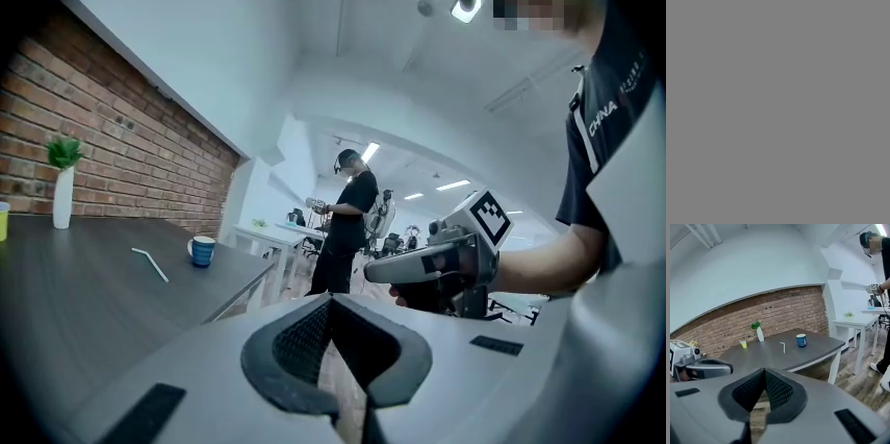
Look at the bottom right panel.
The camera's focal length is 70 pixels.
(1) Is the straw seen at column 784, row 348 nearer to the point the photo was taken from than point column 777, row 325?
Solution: yep
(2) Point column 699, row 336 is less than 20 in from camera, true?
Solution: nope
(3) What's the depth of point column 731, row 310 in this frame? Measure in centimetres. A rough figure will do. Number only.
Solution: 97
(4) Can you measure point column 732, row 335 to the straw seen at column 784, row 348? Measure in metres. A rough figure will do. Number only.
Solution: 0.91
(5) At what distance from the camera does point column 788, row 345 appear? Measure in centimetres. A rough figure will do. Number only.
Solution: 69
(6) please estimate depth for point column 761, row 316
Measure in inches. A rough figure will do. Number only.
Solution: 44
